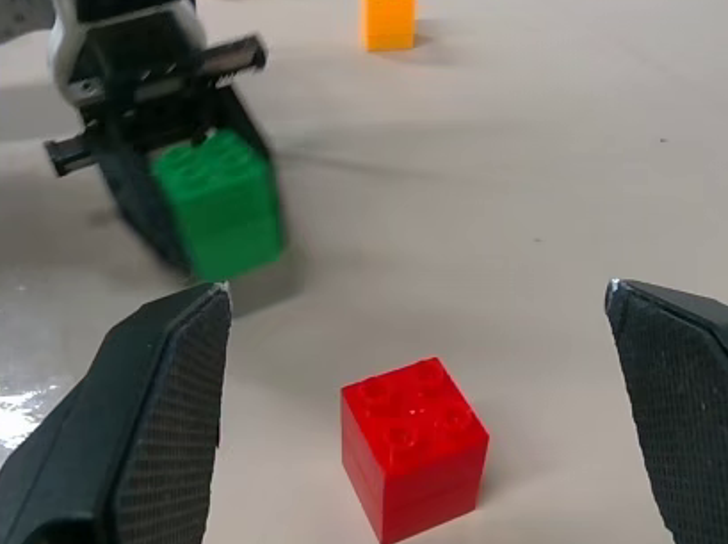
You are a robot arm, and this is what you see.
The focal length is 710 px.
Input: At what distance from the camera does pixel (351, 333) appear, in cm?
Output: 25.9 cm
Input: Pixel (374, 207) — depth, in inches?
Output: 12.5 in
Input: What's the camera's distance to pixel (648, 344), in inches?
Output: 3.6 in
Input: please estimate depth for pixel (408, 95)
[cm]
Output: 39.8 cm
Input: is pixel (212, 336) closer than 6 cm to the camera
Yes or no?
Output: no
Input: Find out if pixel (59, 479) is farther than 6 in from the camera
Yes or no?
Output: no
